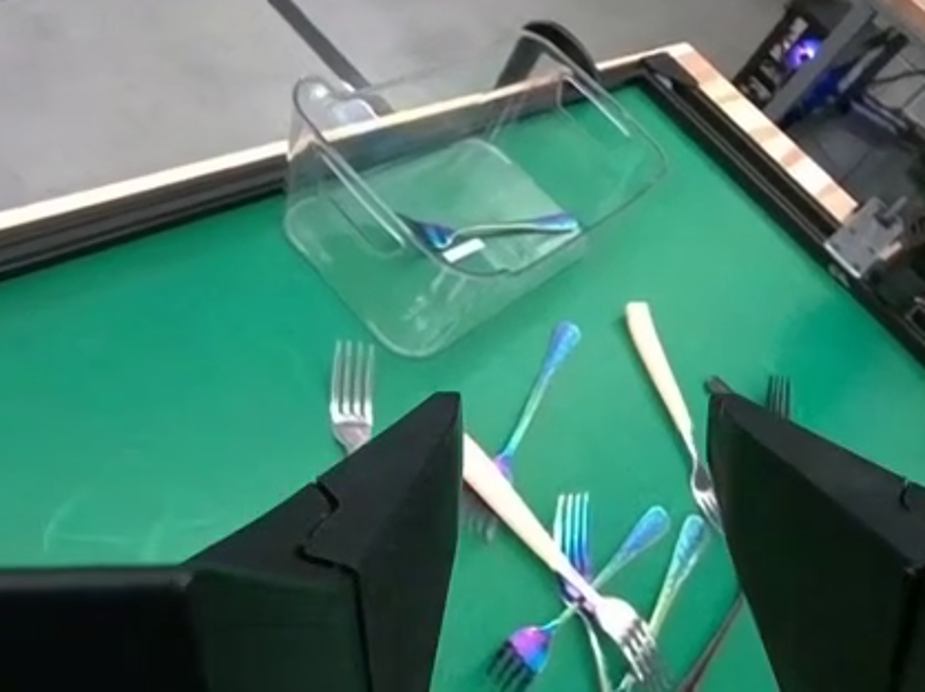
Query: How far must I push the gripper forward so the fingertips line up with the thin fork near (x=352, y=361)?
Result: About 309 mm along the axis.
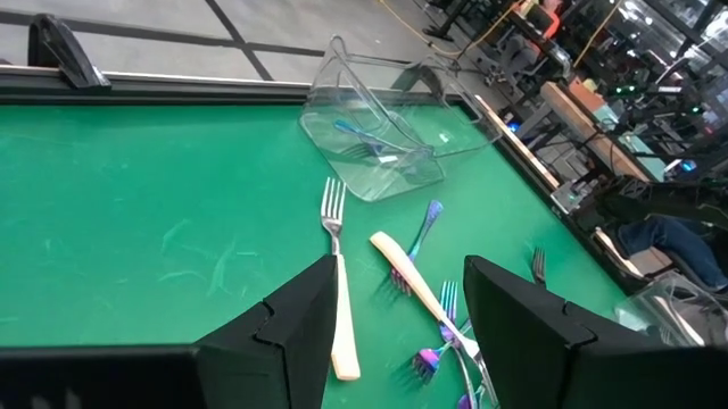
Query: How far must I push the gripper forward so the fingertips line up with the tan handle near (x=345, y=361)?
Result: About 125 mm along the axis.
